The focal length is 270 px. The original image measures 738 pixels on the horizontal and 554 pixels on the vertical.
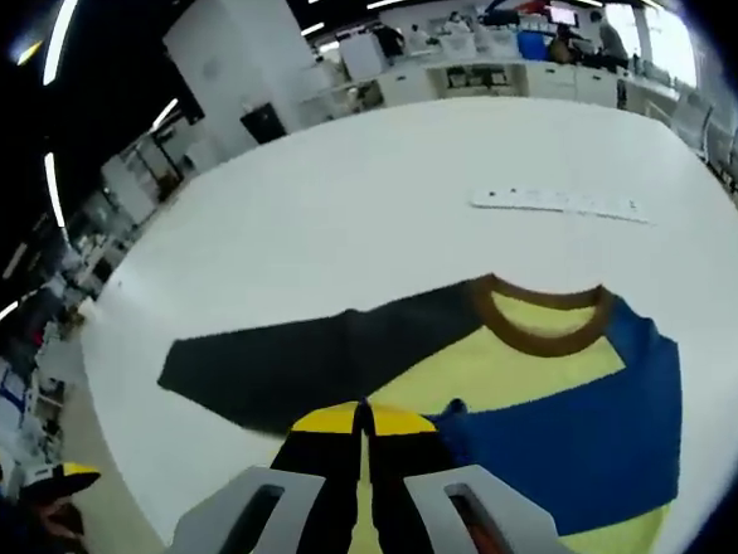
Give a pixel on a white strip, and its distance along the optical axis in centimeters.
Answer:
(558,202), 28.0 centimeters

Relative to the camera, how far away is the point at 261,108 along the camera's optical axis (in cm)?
199.9

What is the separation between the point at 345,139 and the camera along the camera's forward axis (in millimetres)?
678

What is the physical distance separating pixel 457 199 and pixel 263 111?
2484 millimetres

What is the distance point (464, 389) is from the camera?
18.5cm

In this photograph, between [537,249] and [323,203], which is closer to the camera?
[537,249]

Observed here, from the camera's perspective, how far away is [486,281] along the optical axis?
9.41 inches

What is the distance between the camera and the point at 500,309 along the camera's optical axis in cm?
21.7

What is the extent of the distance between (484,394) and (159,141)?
8.619m

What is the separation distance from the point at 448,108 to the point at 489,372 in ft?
2.339

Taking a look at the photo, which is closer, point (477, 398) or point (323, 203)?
point (477, 398)

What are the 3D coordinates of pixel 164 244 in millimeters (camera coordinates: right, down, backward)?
(-720, -122, -738)

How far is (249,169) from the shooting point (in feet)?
2.783

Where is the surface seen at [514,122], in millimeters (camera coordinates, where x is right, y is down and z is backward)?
(331, -355, -469)

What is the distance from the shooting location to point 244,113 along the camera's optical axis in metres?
2.197

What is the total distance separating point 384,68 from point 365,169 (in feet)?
6.691

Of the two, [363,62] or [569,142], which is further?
[363,62]

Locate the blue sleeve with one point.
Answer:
(583, 424)

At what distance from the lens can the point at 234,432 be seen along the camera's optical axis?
22.1cm
